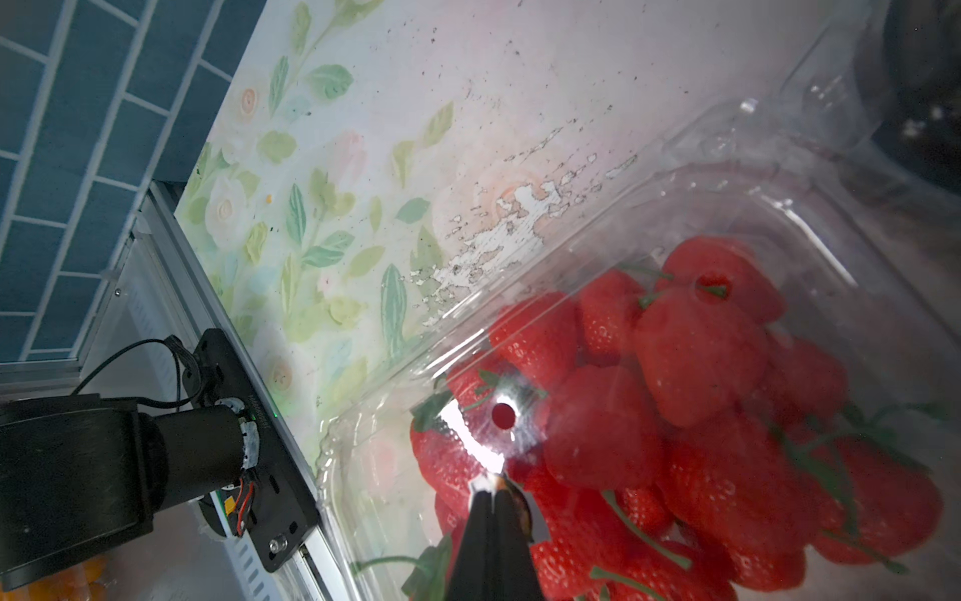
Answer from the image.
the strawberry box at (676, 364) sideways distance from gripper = 6.1 centimeters to the right.
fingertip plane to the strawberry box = 2.8 centimeters.
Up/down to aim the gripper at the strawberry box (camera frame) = Up.
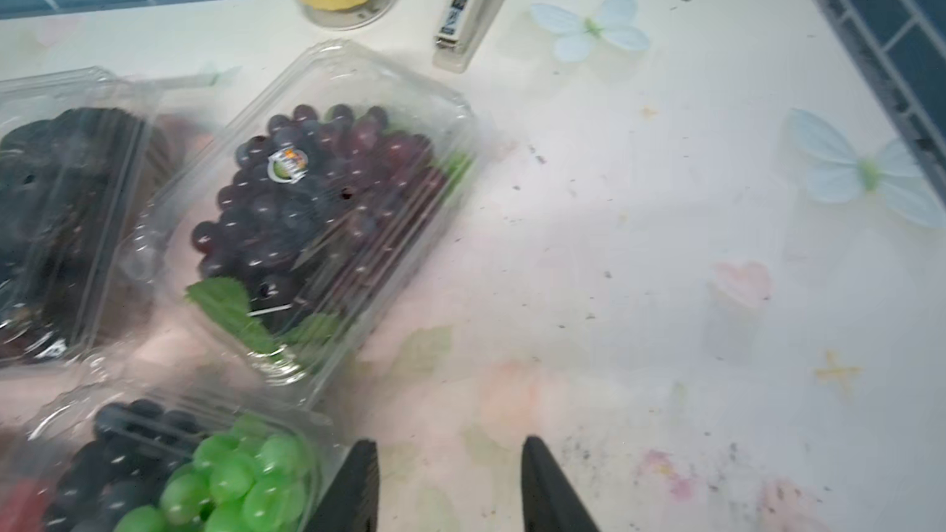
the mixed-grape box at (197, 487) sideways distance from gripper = 11.0 centimeters to the left.
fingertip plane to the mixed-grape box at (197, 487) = 5.5 centimeters.
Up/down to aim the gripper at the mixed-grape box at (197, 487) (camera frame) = Down.
